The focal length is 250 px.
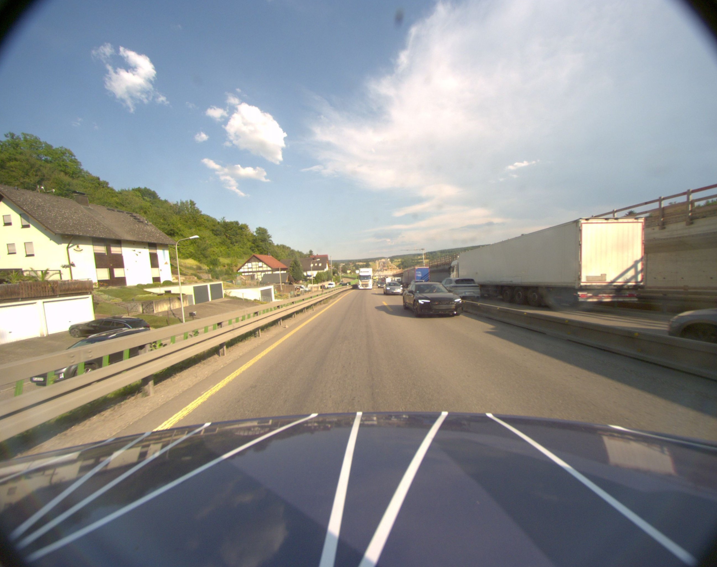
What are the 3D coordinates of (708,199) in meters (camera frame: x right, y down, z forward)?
(15.65, -3.75, 11.23)

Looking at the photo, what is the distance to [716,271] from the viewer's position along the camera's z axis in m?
11.9

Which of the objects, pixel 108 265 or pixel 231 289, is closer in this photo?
pixel 108 265

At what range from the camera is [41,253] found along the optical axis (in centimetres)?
2502

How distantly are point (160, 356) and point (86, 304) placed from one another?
2342 cm

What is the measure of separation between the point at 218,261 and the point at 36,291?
164ft

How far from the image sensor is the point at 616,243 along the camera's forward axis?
10.00 m

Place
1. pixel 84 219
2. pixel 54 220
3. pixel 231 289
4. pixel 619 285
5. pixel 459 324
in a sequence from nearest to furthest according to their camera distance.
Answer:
1. pixel 459 324
2. pixel 619 285
3. pixel 54 220
4. pixel 84 219
5. pixel 231 289

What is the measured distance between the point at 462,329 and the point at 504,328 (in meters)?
1.45

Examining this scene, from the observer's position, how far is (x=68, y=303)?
1881 cm

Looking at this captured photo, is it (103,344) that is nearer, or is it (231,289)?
(103,344)

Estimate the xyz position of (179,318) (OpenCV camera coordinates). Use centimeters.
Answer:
(-1601, 316, 2259)

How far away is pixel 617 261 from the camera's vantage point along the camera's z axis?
1002cm

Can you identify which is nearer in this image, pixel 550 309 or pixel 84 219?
pixel 550 309

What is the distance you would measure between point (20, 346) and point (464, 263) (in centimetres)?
3161

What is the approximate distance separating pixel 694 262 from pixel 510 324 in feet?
43.0

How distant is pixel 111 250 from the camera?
95.0ft

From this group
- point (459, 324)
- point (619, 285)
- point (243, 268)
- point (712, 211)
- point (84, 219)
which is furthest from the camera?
point (243, 268)

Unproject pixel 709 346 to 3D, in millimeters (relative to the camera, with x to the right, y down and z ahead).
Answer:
(5859, 1052, 4167)

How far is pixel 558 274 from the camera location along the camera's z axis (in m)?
11.6

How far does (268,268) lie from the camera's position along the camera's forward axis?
2600 inches

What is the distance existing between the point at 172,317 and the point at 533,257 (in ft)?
96.4

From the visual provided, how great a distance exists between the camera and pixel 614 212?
50.2 feet
